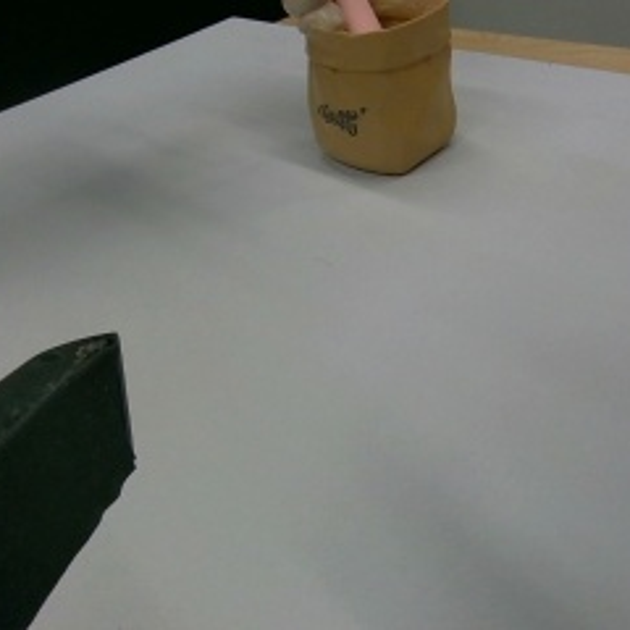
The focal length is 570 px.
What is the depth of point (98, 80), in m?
0.561
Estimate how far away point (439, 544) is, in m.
0.158
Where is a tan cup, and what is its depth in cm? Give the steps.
Location: (379, 72)
Edge pixels: (310, 94), (449, 84)
Apparent size = sqrt((449 - 310)^2 + (94 - 84)^2) = 139 px
Actual size ≈ 7.4 cm
Depth = focal length * actual size / apparent size = 570 * 7.4 / 139 = 30.3 cm
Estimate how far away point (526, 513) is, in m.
0.160
